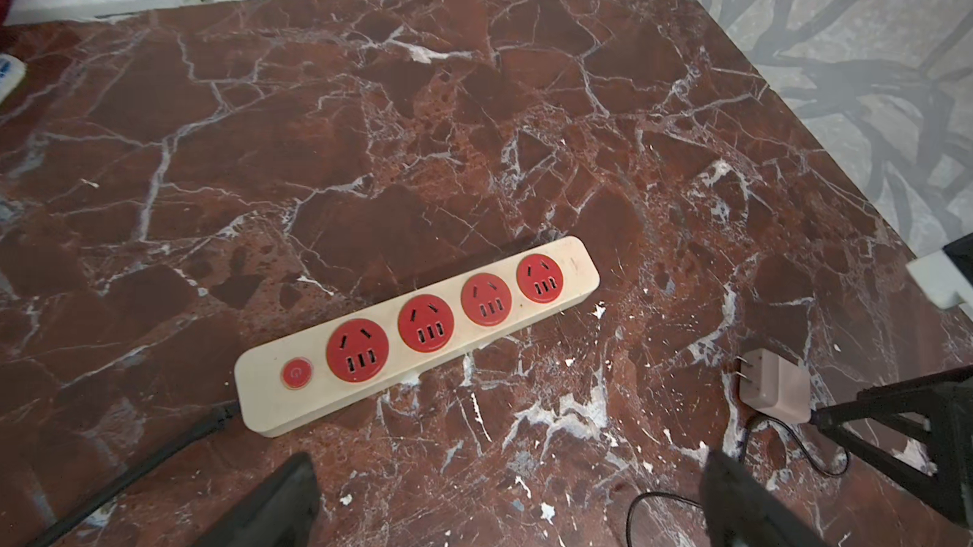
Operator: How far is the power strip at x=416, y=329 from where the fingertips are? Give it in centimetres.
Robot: about 18.4 cm
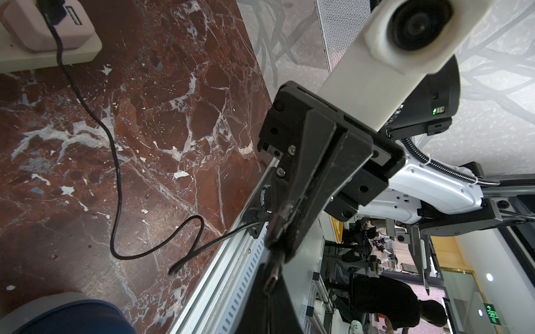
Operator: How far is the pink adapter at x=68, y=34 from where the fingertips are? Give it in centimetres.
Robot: about 22.8 cm
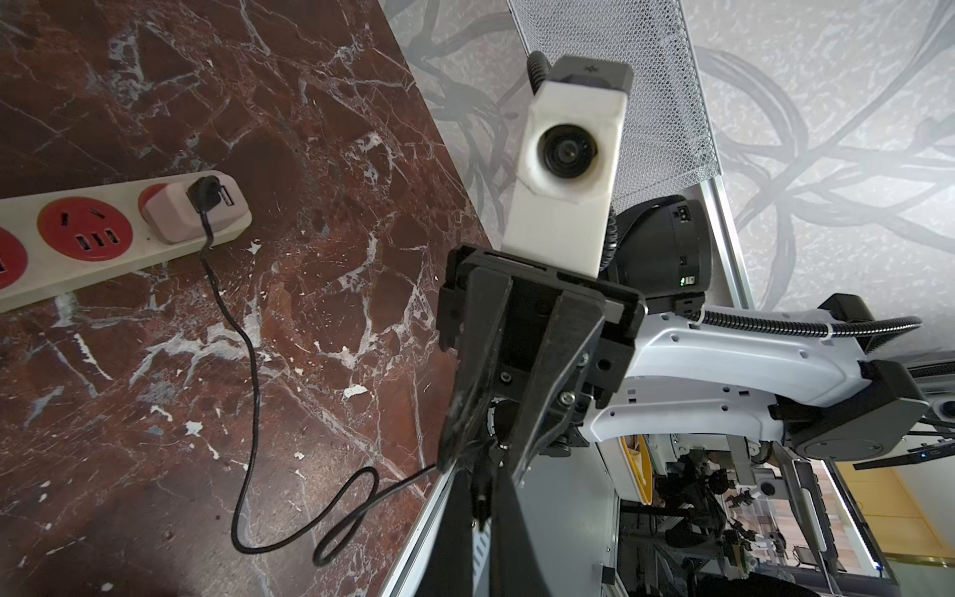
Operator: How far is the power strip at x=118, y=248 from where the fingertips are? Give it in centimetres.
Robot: about 25.9 cm
